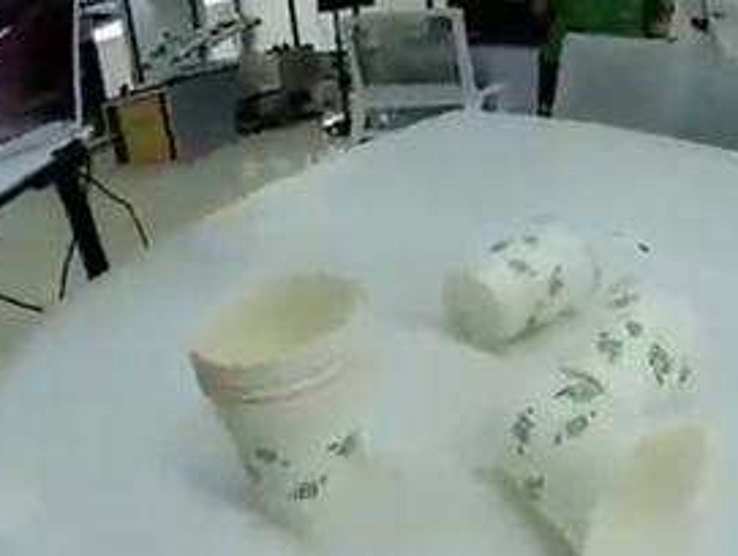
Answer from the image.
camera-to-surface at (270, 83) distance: 5.277 m
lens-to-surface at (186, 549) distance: 0.245 m
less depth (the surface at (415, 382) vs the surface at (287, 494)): the surface at (287, 494)
